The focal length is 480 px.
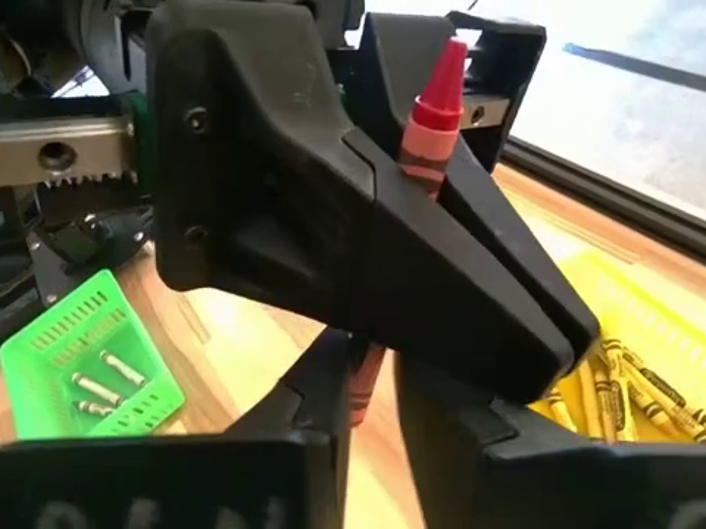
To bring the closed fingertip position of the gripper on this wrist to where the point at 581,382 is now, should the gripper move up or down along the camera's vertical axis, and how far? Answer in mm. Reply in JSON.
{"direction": "down", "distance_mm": 57}

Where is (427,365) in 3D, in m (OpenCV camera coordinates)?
(0.013, 0.018, 0.084)

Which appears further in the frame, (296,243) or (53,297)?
(53,297)

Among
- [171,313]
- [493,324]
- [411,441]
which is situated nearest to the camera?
[493,324]

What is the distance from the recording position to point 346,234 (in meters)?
0.08

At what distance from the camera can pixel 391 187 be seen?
7.6 cm

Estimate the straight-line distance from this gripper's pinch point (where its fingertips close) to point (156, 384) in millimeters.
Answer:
290

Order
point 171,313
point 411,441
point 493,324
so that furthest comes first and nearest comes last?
point 171,313 > point 411,441 > point 493,324

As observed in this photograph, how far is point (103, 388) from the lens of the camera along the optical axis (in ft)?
1.34

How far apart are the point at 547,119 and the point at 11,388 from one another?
179.0cm

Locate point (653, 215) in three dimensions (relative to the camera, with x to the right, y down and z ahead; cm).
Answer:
(22.3, -3.7, 35.9)

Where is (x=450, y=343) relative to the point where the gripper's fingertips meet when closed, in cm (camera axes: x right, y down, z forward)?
(0.8, -0.6, -3.4)

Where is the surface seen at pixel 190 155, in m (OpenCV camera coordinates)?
(-0.029, -0.020, 0.085)

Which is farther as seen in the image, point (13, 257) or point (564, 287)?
point (13, 257)

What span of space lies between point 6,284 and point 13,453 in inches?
3.25

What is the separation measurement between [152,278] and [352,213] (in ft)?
1.52

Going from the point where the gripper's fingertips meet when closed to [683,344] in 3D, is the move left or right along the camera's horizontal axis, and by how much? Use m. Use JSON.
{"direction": "right", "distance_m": 0.178}

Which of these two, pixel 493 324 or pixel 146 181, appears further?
pixel 146 181

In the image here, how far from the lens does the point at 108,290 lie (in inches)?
16.96

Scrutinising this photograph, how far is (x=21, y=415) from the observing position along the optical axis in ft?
1.15

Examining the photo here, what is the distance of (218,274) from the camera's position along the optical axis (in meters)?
0.10

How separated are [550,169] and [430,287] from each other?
38.3cm

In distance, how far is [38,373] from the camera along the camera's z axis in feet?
1.35

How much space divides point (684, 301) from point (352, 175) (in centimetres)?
34.0

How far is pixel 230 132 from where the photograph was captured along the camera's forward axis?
0.09 m

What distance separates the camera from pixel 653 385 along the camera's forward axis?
11.47 inches

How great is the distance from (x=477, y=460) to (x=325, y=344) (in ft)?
0.13
